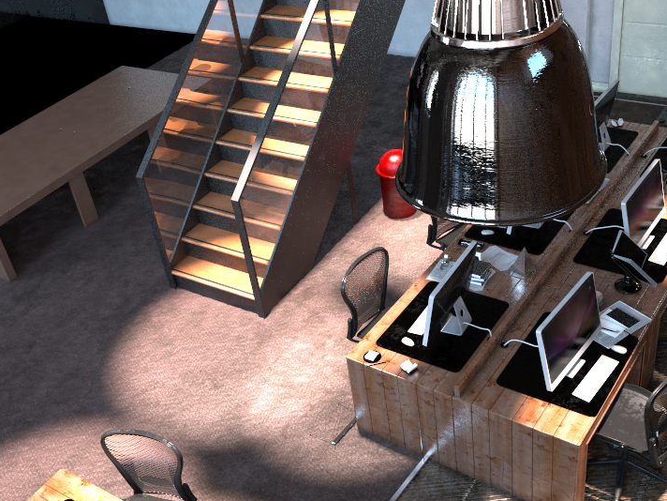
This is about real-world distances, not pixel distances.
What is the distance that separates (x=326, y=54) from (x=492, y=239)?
7.52 ft

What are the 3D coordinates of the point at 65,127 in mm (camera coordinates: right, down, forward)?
(-3262, -1496, 10050)

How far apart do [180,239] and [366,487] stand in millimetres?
3374

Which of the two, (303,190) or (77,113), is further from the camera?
(77,113)

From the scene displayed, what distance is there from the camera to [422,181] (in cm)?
172

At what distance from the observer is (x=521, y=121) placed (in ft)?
5.13

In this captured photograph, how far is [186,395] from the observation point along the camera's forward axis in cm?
695

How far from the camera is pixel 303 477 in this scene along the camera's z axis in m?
6.08

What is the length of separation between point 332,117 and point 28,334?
3587mm

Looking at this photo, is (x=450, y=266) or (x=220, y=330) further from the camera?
(x=220, y=330)

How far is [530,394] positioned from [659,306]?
1307 mm

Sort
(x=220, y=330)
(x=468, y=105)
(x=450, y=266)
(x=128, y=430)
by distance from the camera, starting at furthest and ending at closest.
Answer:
1. (x=220, y=330)
2. (x=450, y=266)
3. (x=128, y=430)
4. (x=468, y=105)

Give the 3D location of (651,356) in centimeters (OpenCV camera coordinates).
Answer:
(237, 79, 623)

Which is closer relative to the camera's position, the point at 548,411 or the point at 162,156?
the point at 548,411

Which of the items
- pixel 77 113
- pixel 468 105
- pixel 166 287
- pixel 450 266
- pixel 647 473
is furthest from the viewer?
pixel 77 113

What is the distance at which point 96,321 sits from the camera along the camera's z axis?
26.2ft

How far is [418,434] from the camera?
236 inches

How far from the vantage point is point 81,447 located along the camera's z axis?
661 centimetres

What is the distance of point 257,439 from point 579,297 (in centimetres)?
268

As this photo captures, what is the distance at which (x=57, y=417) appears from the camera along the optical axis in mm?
6940

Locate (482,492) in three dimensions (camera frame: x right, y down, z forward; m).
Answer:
(1.04, 1.68, 5.78)

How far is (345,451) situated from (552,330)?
1912 millimetres

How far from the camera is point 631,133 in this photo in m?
8.07
